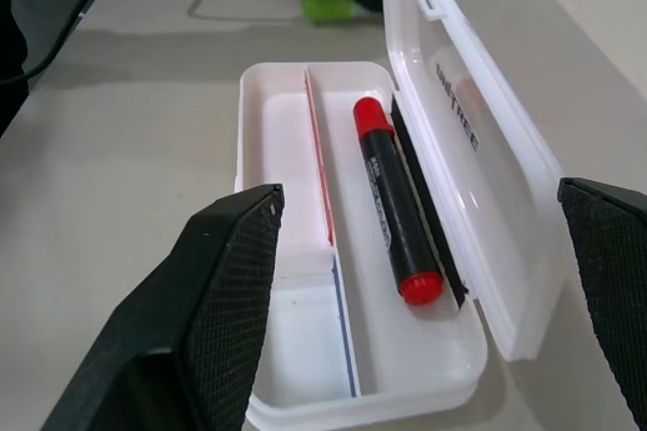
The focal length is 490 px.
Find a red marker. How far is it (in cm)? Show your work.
Location: (397, 200)
Edges: (377, 206), (415, 196)
Apparent size = √((415 - 377)² + (206 - 196)²) = 39 px
True size ≈ 1.9 cm
Depth = focal length · true size / apparent size = 490 · 1.9 / 39 = 23.9 cm
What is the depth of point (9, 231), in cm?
20.9
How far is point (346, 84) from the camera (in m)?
0.295
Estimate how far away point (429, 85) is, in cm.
24.3
